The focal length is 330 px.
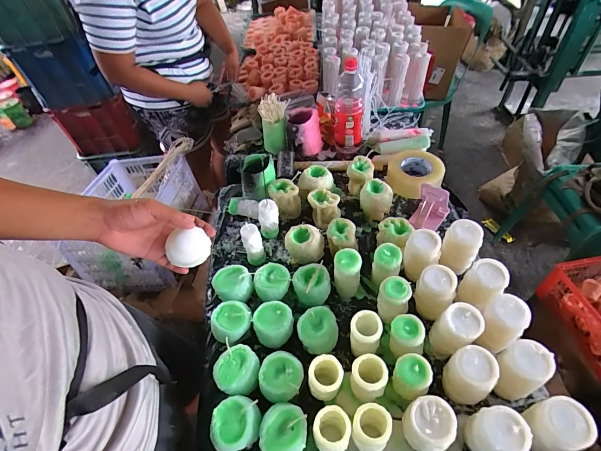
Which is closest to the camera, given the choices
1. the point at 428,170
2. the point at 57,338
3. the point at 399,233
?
the point at 57,338

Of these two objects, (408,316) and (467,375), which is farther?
(408,316)

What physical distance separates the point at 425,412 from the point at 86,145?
1.79 metres

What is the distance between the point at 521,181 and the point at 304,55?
1.14m

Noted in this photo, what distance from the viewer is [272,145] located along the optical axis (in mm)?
957

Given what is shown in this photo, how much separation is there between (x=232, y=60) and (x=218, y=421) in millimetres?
1092

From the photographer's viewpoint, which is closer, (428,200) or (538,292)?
(428,200)

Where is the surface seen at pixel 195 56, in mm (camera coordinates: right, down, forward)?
(-349, -563, 1111)

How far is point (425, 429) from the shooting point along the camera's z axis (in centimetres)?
43.9

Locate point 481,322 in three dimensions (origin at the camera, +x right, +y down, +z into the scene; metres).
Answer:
(0.279, 0.150, 0.515)

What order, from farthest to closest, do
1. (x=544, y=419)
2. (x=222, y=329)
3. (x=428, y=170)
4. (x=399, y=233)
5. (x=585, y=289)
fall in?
1. (x=585, y=289)
2. (x=428, y=170)
3. (x=399, y=233)
4. (x=222, y=329)
5. (x=544, y=419)

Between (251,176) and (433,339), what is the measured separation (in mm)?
502

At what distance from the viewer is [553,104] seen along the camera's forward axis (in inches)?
85.06

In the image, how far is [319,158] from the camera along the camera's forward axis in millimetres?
955

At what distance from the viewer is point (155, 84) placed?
1016mm

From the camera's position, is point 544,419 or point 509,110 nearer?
point 544,419

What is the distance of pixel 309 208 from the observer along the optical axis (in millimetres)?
830

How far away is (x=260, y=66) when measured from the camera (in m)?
1.17

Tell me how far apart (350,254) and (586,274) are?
94.5cm

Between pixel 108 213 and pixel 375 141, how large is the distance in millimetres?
720

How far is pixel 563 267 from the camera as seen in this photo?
1.02 metres

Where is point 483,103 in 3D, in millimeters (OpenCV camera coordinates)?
(1235, -820, 2252)

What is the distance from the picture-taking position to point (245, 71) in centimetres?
121.1
